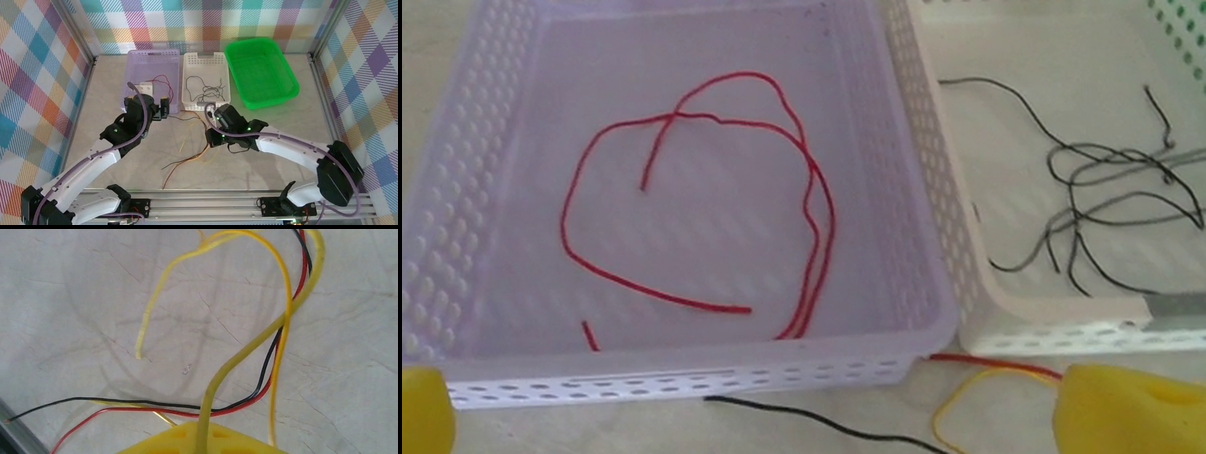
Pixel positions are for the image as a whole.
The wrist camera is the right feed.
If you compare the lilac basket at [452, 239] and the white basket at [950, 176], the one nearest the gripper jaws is the white basket.
